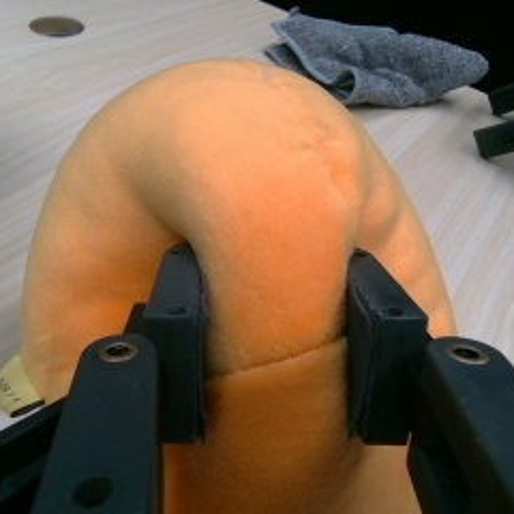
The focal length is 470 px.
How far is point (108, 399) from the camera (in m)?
0.060
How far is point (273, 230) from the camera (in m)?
0.086
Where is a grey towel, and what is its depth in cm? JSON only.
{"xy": [386, 69], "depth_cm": 41.6}
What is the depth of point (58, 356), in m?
0.121
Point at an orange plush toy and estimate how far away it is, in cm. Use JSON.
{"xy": [223, 161], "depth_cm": 8.8}
